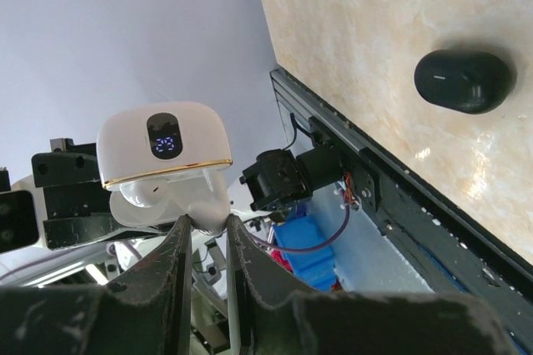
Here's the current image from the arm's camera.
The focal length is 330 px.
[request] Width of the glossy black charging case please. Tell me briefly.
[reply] In reality, the glossy black charging case is 0.038 metres wide.
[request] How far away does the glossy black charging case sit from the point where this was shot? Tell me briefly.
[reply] From the viewpoint of this photo, the glossy black charging case is 0.204 metres away.
